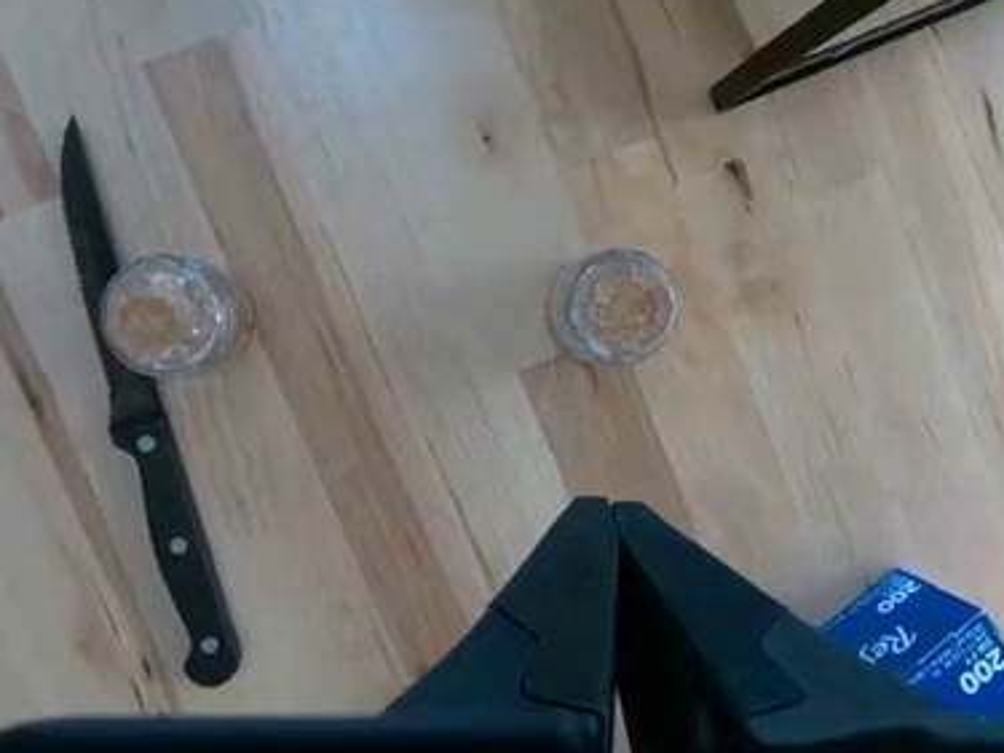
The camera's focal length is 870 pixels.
[INFO] measured distance the spice jar @ (617, 298) to the knife @ (143, 435): 7 inches
[INFO] the spice jar @ (617, 298) z distance from camera: 12 inches
